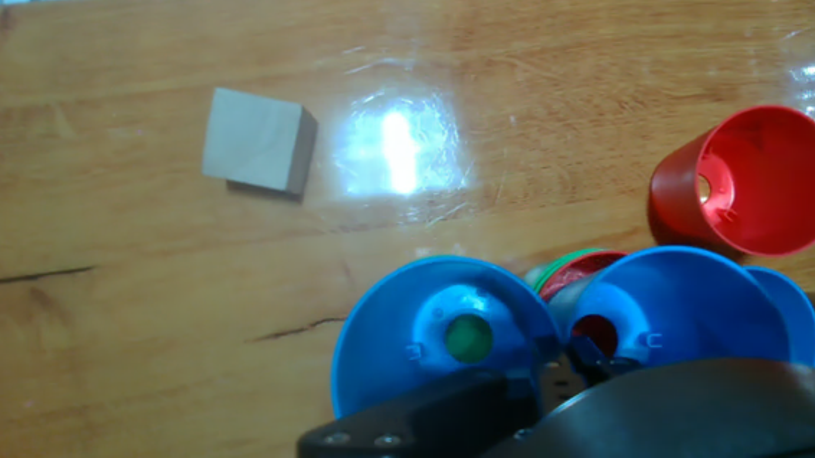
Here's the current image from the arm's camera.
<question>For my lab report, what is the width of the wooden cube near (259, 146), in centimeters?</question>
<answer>roughly 6.0 centimeters</answer>
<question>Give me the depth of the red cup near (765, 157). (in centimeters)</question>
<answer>Maybe 37.8 centimeters.</answer>
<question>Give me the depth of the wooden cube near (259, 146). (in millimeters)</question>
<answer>The camera is 353 millimeters from the wooden cube near (259, 146).</answer>
